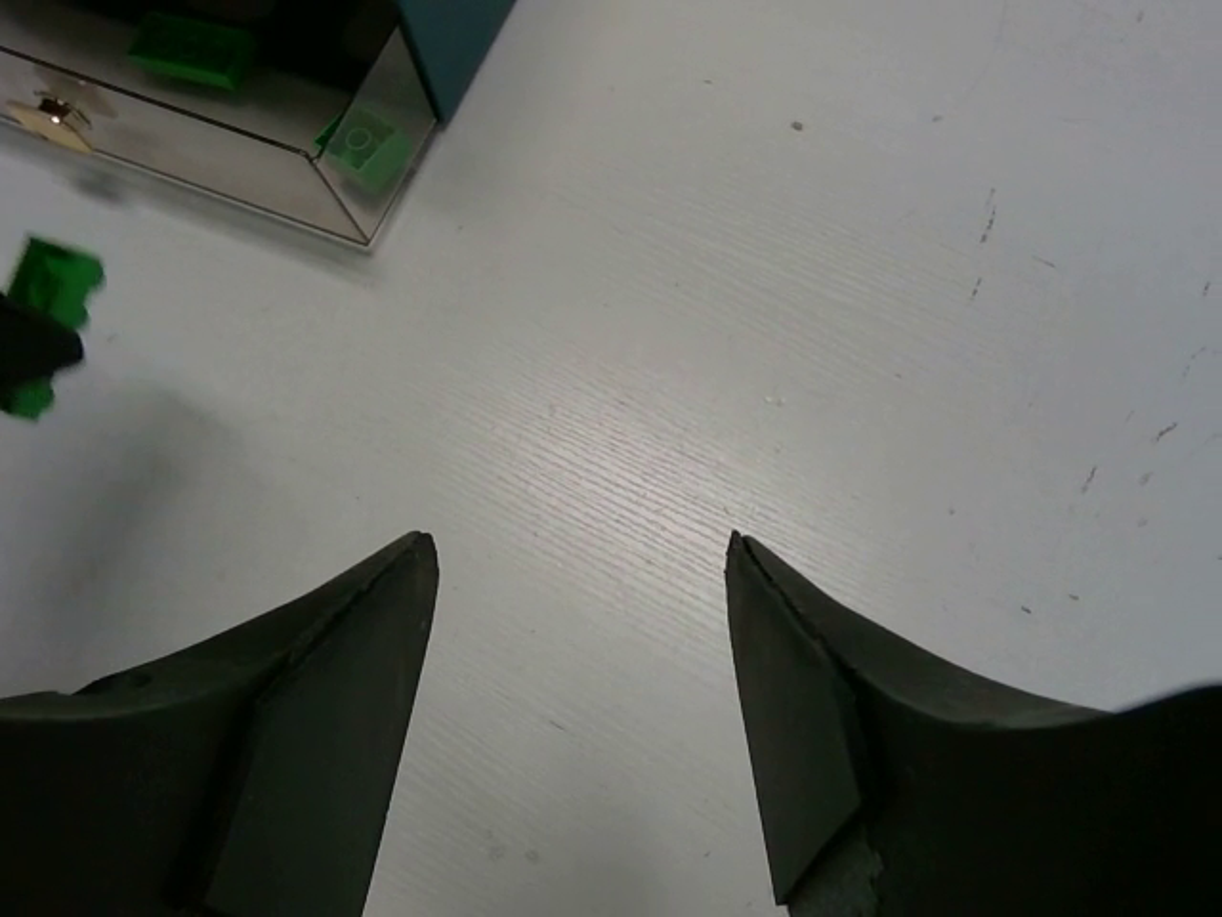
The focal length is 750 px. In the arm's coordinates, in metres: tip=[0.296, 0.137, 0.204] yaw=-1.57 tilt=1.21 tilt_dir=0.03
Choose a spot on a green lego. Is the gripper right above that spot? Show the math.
Green lego: at (176, 46)
Where the gripper would land: (620, 642)
Gap right in the picture ~ -0.248 m
Gap up in the picture ~ 0.317 m
Picture right, in the arm's axes = (cos(yaw), sin(yaw)) = (cos(-1.57), sin(-1.57)) = (0.001, -1.000)
Picture up, in the arm's axes = (-sin(yaw), cos(yaw)) = (1.000, 0.001)
Move = gap right * picture right + gap up * picture up = -0.248 * (0.001, -1.000) + 0.317 * (1.000, 0.001) = (0.317, 0.248) m
Goal = tip + move = (0.296, 0.137) + (0.317, 0.248) = (0.613, 0.385) m
Distance to move = sqrt(0.317**2 + 0.248**2) = 0.402 m
Lined up (within 0.02 m)? 0.402 >= 0.02, so no
